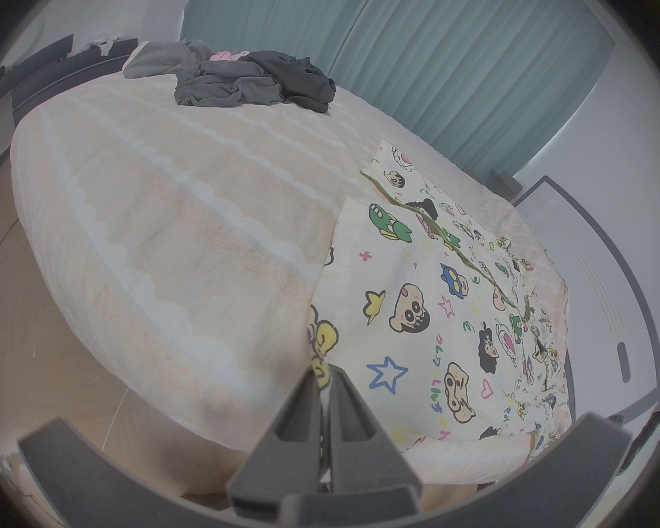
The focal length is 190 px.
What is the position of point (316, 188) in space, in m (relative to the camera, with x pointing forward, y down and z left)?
(0.189, -0.078, 0.014)

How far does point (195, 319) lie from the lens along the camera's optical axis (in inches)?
3.31

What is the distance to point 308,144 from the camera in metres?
0.243

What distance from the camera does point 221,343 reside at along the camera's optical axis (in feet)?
0.277

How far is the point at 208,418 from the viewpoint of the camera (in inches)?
2.66

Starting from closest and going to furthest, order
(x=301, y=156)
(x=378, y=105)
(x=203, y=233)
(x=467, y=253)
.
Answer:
(x=203, y=233)
(x=301, y=156)
(x=467, y=253)
(x=378, y=105)

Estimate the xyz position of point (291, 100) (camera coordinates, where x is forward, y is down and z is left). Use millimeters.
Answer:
(341, -364, 82)

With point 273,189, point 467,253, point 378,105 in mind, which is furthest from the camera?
point 378,105

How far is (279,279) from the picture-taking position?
0.117 meters

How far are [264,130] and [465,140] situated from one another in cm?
168.4

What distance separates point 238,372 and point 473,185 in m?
1.232

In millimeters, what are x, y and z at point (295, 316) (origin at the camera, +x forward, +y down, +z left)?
(108, 31, 20)

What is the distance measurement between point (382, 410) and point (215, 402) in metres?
0.091

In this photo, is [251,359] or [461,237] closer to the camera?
[251,359]

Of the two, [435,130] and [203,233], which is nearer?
[203,233]

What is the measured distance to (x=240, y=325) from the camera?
93mm

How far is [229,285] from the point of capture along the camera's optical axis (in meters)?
0.101

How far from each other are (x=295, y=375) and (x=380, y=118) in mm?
1016

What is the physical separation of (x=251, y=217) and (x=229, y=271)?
48 mm

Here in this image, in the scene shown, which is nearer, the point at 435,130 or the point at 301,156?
the point at 301,156

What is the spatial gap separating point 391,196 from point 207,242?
0.742ft

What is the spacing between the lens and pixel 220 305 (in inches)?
3.67

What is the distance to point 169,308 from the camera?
0.080 m
